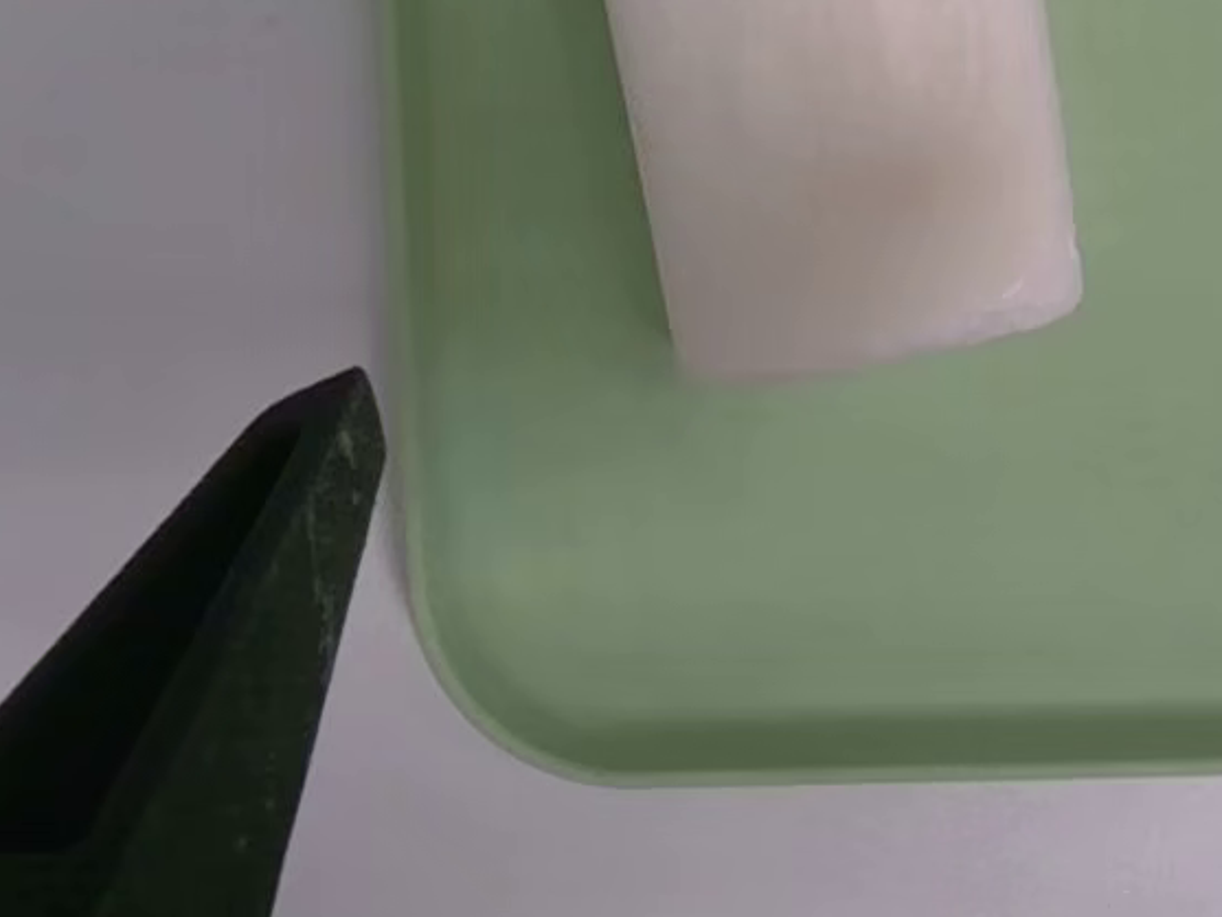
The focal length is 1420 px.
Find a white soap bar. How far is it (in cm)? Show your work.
Pixel: (823, 47)
Opposite edges: (621, 87), (1045, 5)
Size in the image = √((1045 − 621)² + (87 − 5)²) = 432 px
Actual size ≈ 5.9 cm
Distance from the camera = focal length × actual size / size in the image = 1420 × 5.9 / 432 = 19.4 cm
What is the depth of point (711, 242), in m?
0.20
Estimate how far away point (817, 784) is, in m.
0.24
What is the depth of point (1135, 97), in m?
0.22
